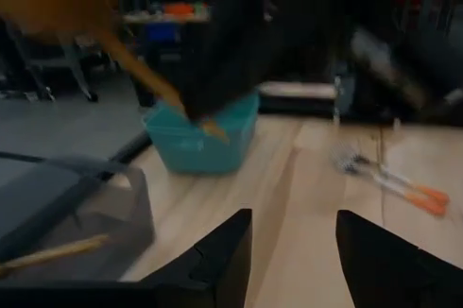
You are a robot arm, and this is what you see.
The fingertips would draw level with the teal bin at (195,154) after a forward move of 310 millimeters.
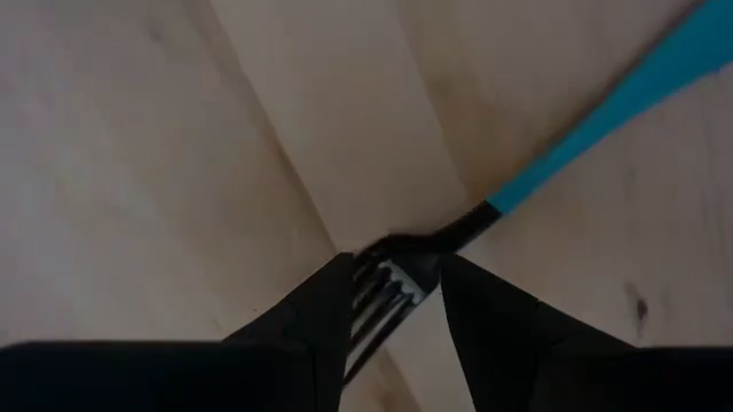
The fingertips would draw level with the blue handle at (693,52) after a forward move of 28 millimeters.
